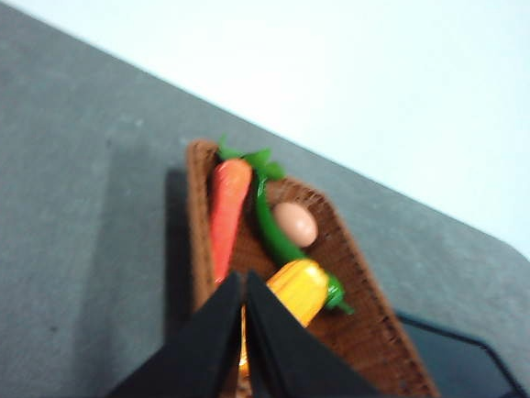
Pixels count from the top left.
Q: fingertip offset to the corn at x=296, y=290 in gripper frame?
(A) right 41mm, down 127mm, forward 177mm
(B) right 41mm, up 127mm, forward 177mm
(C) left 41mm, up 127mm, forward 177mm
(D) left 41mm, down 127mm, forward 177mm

(A) right 41mm, down 127mm, forward 177mm

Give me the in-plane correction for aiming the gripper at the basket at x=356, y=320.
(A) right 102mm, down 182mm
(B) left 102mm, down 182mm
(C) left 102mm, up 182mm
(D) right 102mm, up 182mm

(A) right 102mm, down 182mm

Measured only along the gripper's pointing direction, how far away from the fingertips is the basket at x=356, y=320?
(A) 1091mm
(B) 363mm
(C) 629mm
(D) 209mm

(D) 209mm

